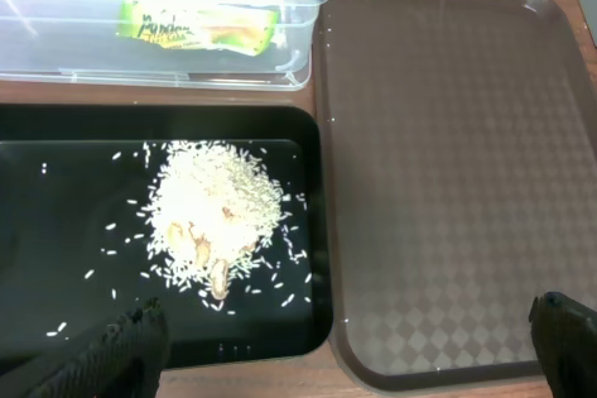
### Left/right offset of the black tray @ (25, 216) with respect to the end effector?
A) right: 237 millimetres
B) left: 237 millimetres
B

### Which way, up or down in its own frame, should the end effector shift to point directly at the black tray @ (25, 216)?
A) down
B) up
A

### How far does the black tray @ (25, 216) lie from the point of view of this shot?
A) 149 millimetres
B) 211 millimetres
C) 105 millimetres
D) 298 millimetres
D

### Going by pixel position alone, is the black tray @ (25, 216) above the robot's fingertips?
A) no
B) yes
B

